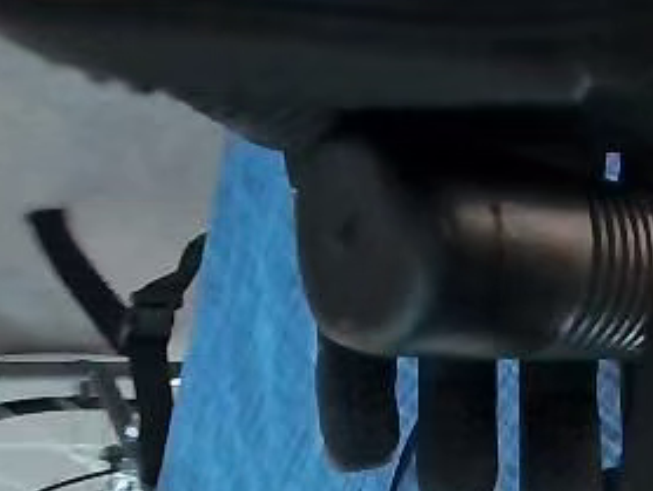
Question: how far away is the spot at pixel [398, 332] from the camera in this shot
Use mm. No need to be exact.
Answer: 85 millimeters.

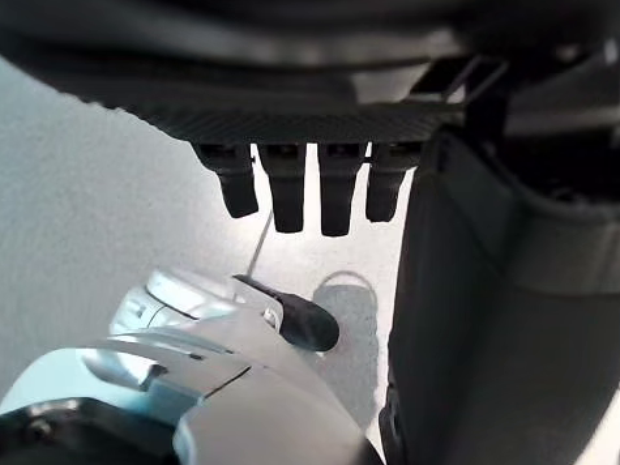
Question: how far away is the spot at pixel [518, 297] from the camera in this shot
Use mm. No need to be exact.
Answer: 49 millimeters.

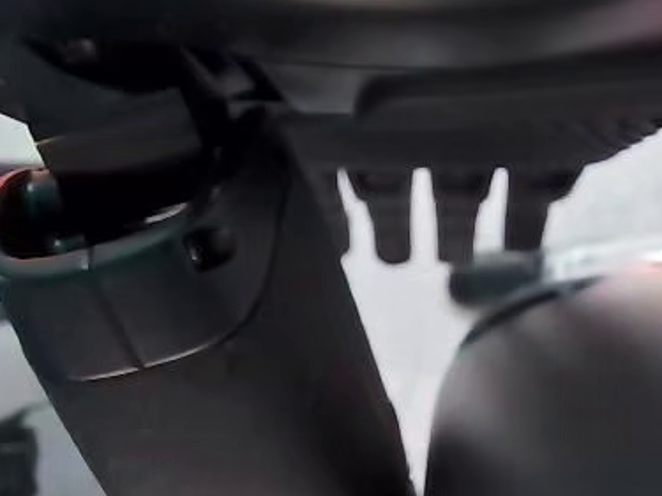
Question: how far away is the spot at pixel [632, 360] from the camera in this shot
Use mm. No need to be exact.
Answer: 81 millimeters.

